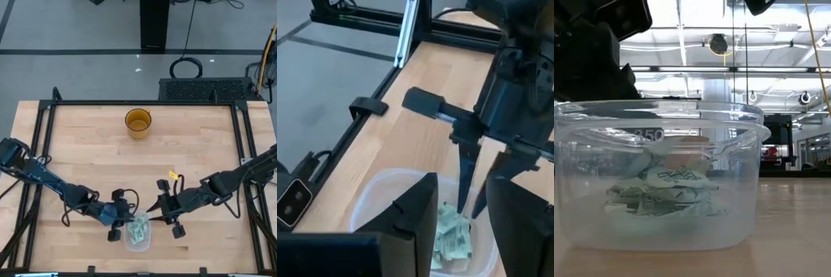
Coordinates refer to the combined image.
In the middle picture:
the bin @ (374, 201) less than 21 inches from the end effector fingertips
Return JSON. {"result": true}
